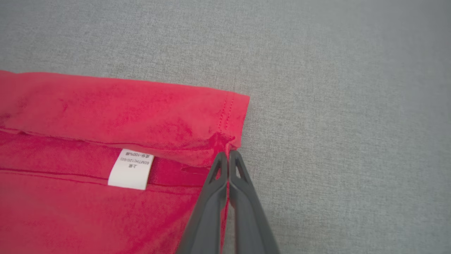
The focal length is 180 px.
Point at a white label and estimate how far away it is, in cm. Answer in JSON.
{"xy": [130, 169], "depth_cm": 11.9}
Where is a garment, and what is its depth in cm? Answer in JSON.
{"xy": [106, 116], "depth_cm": 12.4}
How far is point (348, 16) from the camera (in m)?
0.193
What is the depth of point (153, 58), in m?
0.156
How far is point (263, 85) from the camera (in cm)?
15.7
